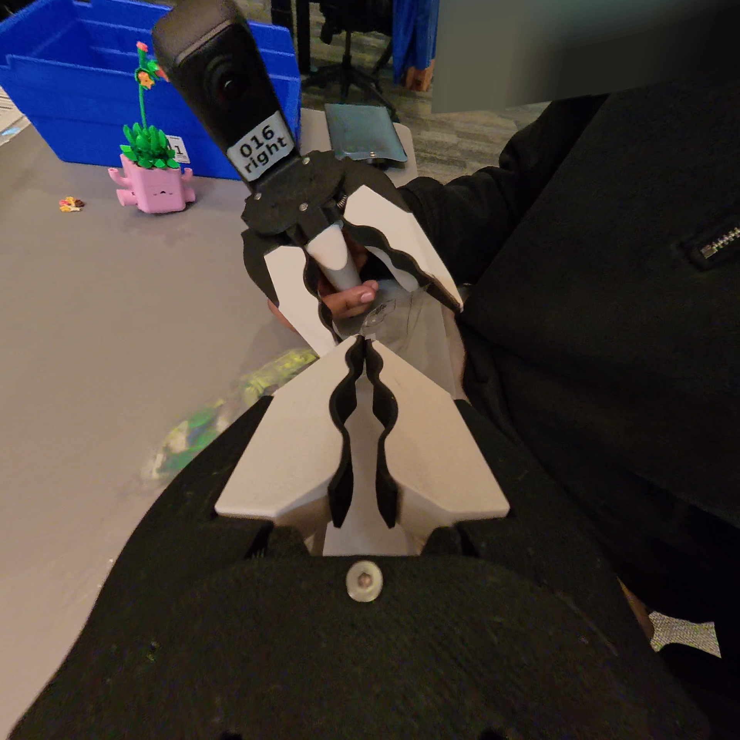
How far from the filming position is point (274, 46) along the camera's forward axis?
17.49 inches

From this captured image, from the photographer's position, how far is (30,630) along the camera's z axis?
0.179m

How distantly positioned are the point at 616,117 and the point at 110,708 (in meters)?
0.344

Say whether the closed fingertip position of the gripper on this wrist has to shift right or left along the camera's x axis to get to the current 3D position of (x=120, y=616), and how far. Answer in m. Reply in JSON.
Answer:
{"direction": "left", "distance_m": 0.040}

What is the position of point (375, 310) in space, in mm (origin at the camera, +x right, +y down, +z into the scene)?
(6, -65, 339)

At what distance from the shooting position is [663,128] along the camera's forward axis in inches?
7.63

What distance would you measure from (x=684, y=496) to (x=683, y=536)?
0.184 feet

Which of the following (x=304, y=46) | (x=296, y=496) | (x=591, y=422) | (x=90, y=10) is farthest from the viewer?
(x=304, y=46)

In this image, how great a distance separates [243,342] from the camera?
29.4cm

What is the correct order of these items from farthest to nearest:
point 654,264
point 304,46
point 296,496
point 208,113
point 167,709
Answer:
point 304,46
point 654,264
point 208,113
point 296,496
point 167,709

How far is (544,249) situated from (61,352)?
41.8cm

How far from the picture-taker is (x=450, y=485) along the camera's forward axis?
7.0 cm

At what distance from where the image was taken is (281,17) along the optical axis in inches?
48.54

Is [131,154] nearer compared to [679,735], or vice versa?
[679,735]

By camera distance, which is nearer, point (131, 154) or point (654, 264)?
point (654, 264)

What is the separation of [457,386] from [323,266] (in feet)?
0.599

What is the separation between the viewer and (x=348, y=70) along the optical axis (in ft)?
6.158

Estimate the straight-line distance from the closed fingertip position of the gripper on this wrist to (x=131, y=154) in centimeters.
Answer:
34.5

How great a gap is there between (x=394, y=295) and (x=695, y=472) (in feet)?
0.917

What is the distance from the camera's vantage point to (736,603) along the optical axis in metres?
0.217

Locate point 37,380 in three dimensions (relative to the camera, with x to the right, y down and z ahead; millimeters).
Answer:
(-267, 8, 250)

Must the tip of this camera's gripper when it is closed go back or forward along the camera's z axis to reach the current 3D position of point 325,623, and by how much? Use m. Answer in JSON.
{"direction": "back", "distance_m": 0.107}

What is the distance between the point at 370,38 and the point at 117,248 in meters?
3.565

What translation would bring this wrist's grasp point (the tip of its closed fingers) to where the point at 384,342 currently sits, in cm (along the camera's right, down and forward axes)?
(1.5, -1.4, 16.6)

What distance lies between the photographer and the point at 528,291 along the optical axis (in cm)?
27.3

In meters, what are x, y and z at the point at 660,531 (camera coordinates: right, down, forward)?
(0.220, 0.122, 0.235)

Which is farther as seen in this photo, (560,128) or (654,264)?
(560,128)
